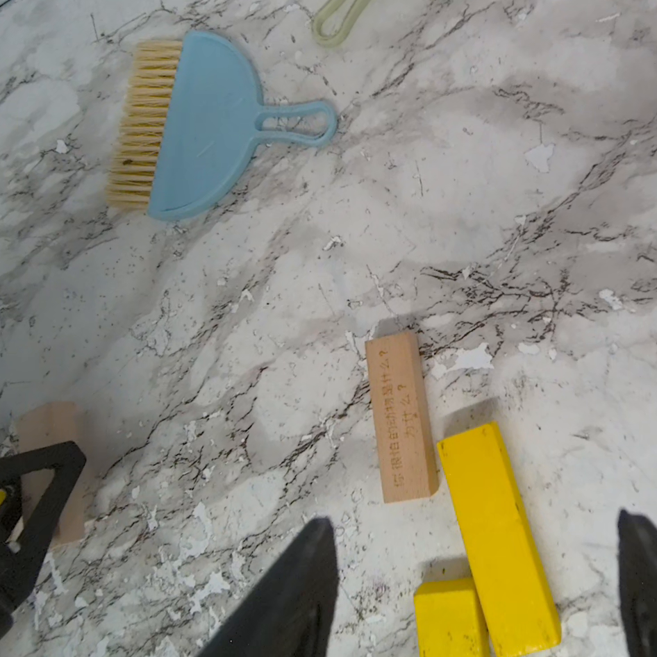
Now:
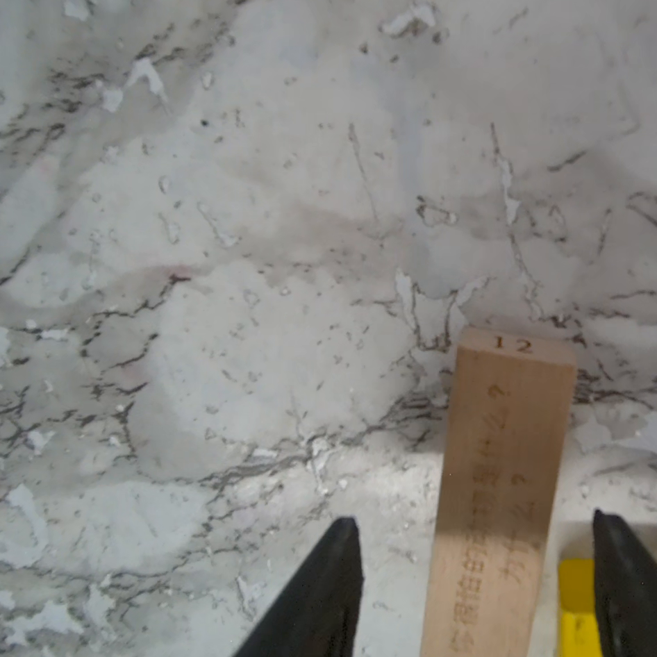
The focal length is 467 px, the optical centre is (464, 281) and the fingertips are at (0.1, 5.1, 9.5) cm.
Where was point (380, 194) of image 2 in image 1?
[333, 304]
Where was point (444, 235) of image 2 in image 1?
[360, 310]
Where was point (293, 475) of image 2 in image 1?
[320, 443]
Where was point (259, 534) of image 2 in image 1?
[309, 484]
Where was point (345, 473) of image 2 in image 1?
[342, 433]
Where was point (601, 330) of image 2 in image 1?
[427, 324]
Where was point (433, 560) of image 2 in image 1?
[376, 441]
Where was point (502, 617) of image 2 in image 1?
[412, 458]
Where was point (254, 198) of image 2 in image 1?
[288, 324]
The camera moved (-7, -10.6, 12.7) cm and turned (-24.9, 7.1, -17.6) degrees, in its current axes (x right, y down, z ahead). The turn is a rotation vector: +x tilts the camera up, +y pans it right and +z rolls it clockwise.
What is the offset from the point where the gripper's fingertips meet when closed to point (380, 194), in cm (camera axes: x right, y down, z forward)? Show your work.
Match in image 1: (333, 304)
Lens distortion: small
With the camera's turn undone = (333, 304) rotated by (24.9, -7.1, 17.6) degrees = (284, 32)
Parallax in y = 32 - 194 = -162 px
Pixels from centre = 32 - 281 = -249 px
Depth = (focal length · move down - pixels from centre · move ahead) / parallax = (467 · (-10.6) - (-249) · 12.7) / (-162) = (-4950.2 - (-3162.3)) / (-162) = -1787.9 / (-162) = 11.0 cm
Right of the camera ≈ -2.0 cm
Down from the camera ≈ -1.9 cm
Offset = (right, down, depth) - fingertips = (-2.0, -1.9, 11.0) - (0.1, 5.1, 9.5) = (-2.1, -7.0, 1.5) cm
Between the fingers? no
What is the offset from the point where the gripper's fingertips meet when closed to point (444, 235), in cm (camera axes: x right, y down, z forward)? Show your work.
Match in image 1: (360, 310)
Lens distortion: small
With the camera's turn undone = (360, 310) rotated by (24.9, -7.1, 17.6) degrees = (314, 50)
Parallax in y = 50 - 235 = -185 px
Pixels from centre = 50 - 281 = -231 px
Depth = (focal length · move down - pixels from centre · move ahead) / parallax = (467 · (-10.6) - (-231) · 12.7) / (-185) = (-4950.2 - (-2933.7)) / (-185) = -2016.5 / (-185) = 10.9 cm
Right of the camera = (x - centre x) · depth / focal length = (444 - 464) · 10.9 / 467 = -0.5 cm
Down from the camera = (y - centre y) · depth / focal length = (235 - 281) · 10.9 / 467 = -1.1 cm
Offset = (right, down, depth) - fingertips = (-0.5, -1.1, 10.9) - (0.1, 5.1, 9.5) = (-0.6, -6.2, 1.4) cm
Between the fingers? no
